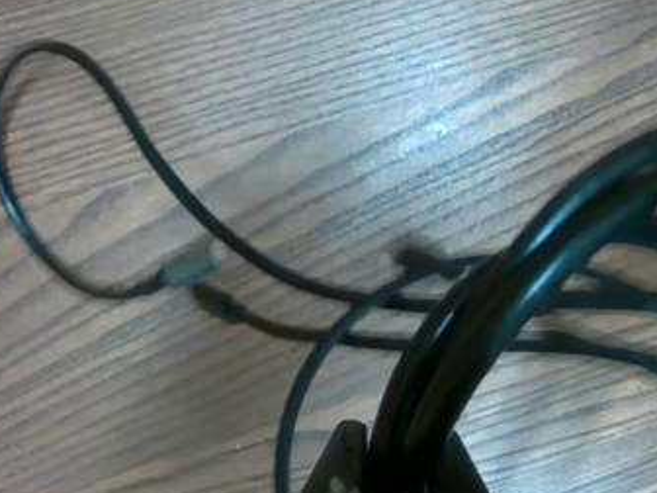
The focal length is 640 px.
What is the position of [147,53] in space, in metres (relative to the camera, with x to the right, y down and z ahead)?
(-0.076, -0.082, 0.280)

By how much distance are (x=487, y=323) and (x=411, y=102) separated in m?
0.200

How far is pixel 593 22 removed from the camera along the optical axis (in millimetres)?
272

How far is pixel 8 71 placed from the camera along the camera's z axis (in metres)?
0.282

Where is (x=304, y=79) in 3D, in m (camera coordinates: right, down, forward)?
(-0.010, -0.072, 0.278)

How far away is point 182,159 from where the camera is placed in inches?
11.07

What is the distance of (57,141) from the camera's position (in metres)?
0.283

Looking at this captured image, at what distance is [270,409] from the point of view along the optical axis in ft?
0.935

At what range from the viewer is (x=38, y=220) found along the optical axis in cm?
28.5

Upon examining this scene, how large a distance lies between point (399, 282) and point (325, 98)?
0.087 metres

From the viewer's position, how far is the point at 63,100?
0.925 feet

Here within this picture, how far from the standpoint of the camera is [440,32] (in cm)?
27.4

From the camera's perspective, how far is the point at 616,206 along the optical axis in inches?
3.45

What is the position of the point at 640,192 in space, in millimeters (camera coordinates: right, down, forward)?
(46, -8, 88)

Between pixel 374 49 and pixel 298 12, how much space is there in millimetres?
36

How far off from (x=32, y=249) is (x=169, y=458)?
0.349 ft

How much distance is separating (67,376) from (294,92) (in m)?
0.155

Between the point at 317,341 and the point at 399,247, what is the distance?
5.5 cm
